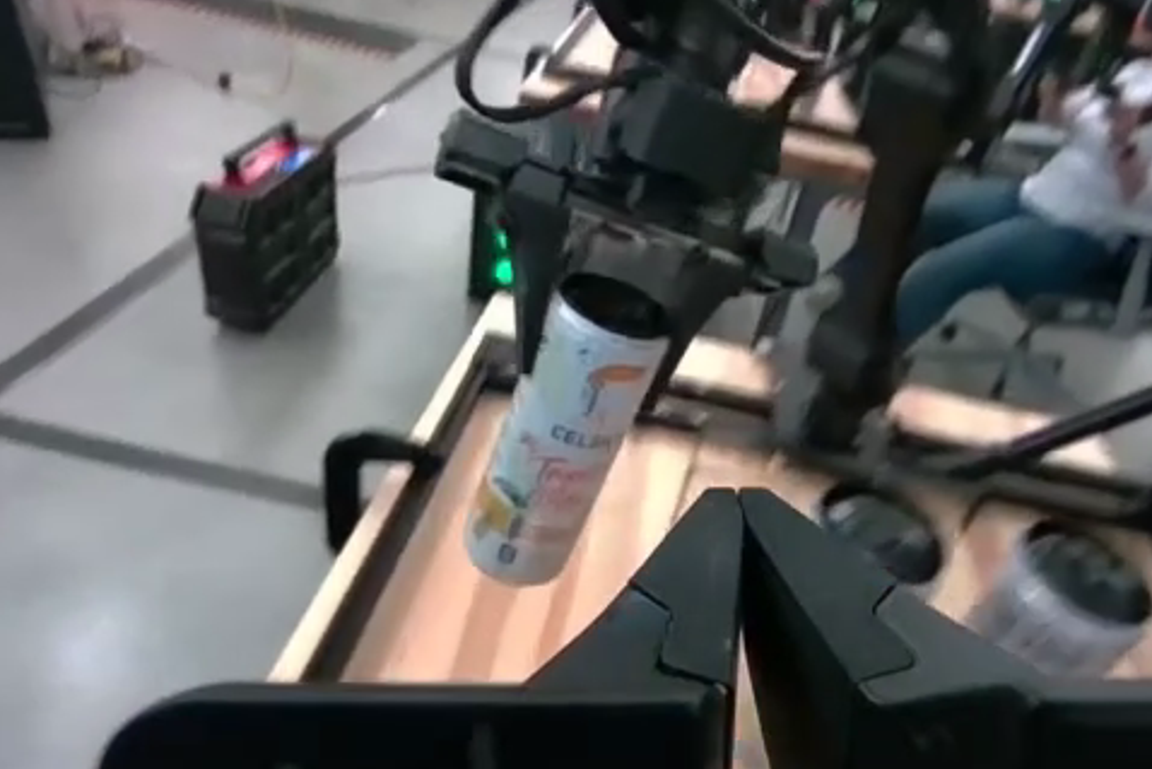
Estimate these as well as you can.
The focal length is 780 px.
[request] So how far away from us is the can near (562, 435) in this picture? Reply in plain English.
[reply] The can near (562, 435) lies at roughly 13.9 in from the camera.
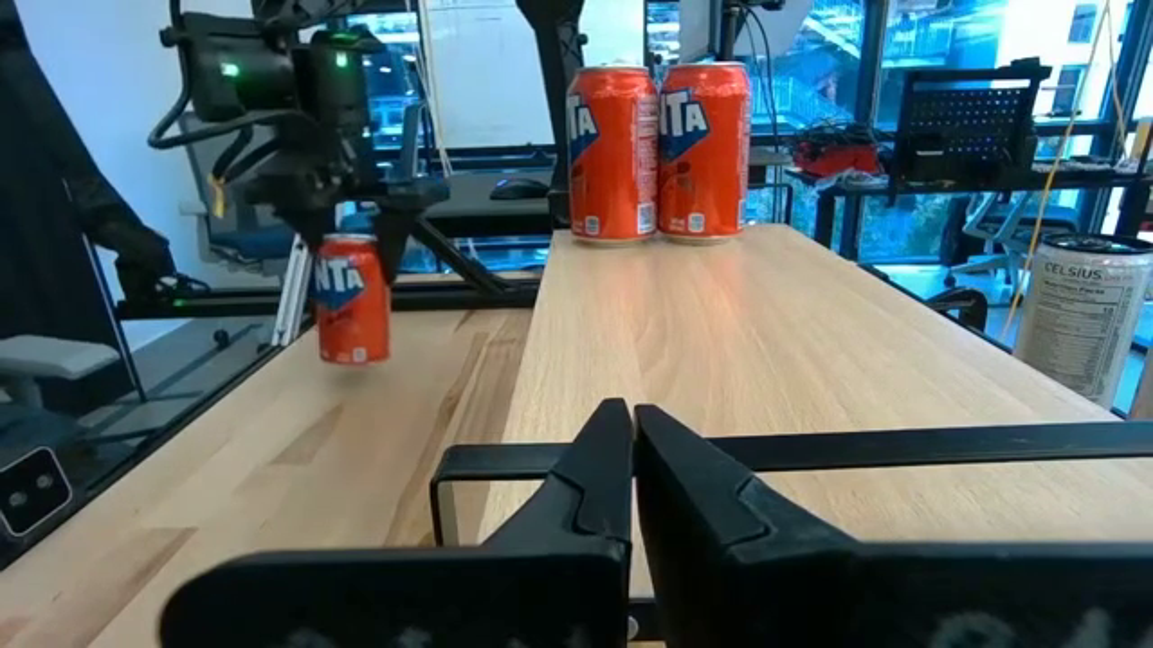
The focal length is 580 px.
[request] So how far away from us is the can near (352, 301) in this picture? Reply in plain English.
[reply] The can near (352, 301) lies at roughly 20.6 in from the camera.
